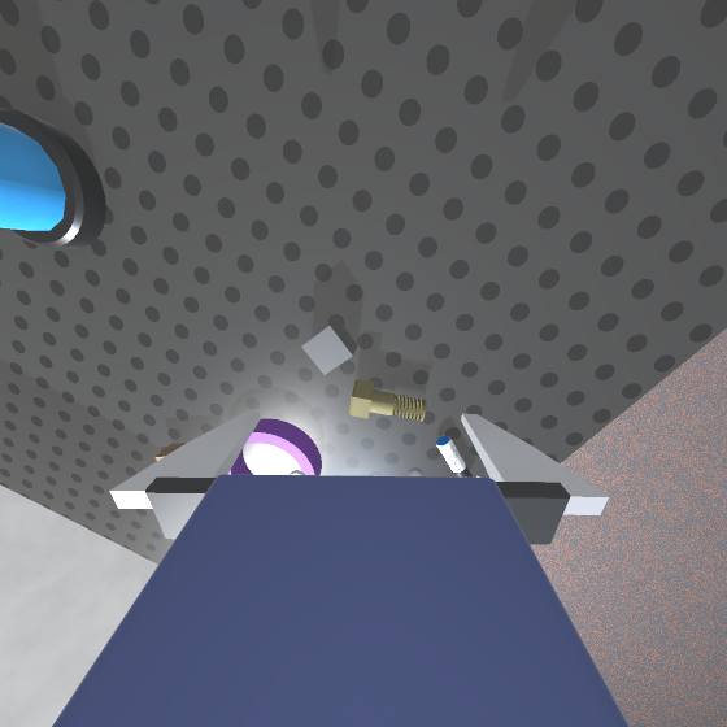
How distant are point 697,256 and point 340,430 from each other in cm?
30.3

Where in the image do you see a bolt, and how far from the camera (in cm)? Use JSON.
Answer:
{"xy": [383, 403], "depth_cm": 22.5}

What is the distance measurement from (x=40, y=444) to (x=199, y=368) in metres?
0.26

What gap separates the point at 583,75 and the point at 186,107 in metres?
0.26

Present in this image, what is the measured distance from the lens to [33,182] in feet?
0.60

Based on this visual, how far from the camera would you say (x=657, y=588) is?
4.599 ft

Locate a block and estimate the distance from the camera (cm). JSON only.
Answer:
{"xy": [330, 347], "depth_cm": 20.8}

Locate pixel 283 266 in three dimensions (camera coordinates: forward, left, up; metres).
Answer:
(0.220, 0.065, 0.079)

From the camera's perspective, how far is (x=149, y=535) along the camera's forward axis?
14.22 inches

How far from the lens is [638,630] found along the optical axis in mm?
1523

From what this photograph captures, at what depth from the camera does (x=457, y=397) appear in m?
0.24

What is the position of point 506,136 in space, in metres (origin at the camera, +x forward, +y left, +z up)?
(0.175, -0.094, 0.148)

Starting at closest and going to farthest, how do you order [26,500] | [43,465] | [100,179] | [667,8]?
[667,8], [100,179], [43,465], [26,500]

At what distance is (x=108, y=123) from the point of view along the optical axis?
0.20 m

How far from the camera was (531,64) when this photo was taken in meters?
0.16

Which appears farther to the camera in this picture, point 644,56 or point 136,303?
point 136,303

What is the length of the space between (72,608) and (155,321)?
0.45m

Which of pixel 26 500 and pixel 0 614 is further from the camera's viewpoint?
pixel 26 500

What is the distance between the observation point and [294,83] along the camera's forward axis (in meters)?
0.18

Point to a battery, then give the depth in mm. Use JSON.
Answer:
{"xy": [453, 457], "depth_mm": 248}
